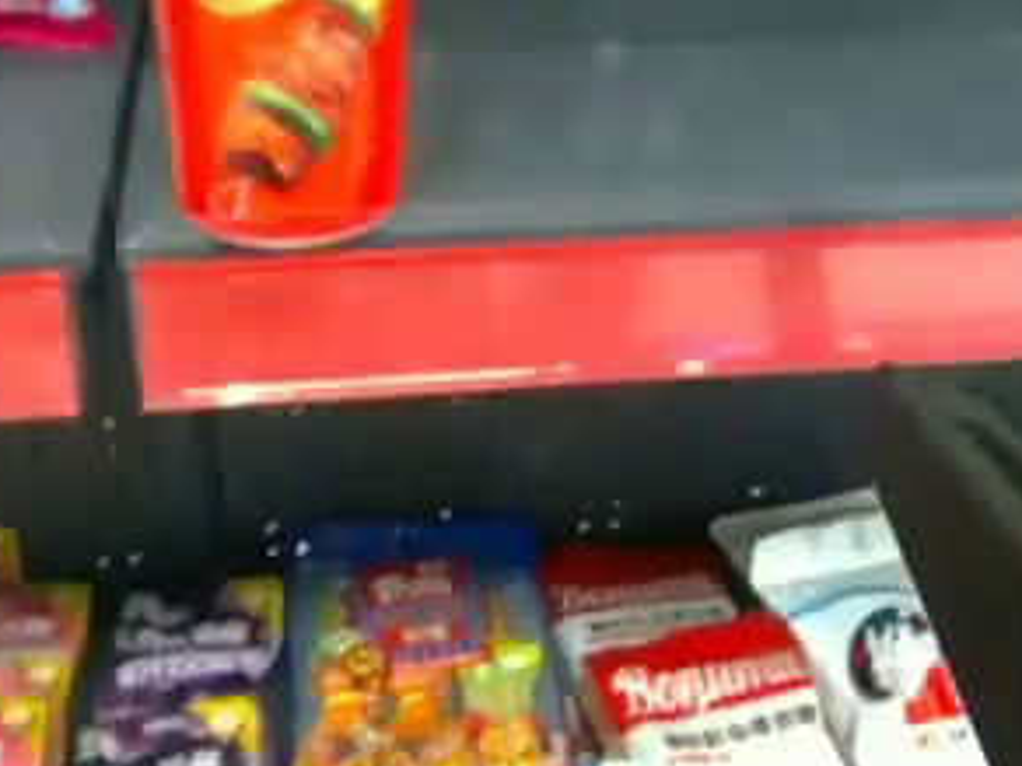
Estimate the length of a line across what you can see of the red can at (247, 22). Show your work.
True size ≈ 6.3 cm
Edges: (159, 22), (407, 22)
Apparent size = 407 - 159 = 248 px
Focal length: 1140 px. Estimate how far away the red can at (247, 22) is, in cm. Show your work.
Distance from the camera = focal length · true size / apparent size = 1140 · 6.3 / 248 = 29.0 cm
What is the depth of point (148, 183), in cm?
34.0
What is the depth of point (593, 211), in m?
0.314
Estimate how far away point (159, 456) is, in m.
0.722
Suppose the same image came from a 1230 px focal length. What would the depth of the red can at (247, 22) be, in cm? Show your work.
Distance from the camera = focal length · true size / apparent size = 1230 · 6.3 / 248 = 31.2 cm
